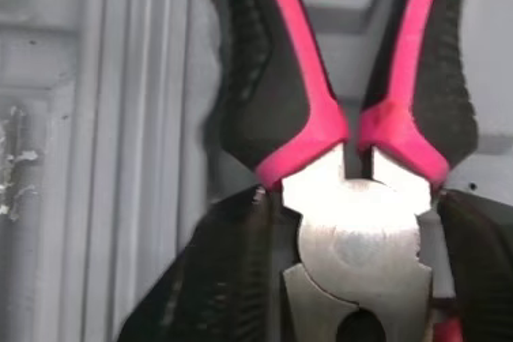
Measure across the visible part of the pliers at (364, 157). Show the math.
Real span: about 4.0 cm
Opposite edges: (240, 160), (467, 155)
Span in pixels = sqrt((467 - 240)^2 + (160 - 155)^2) = 227 px
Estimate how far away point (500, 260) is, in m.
0.072
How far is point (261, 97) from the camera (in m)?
0.090
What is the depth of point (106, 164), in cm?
9.5
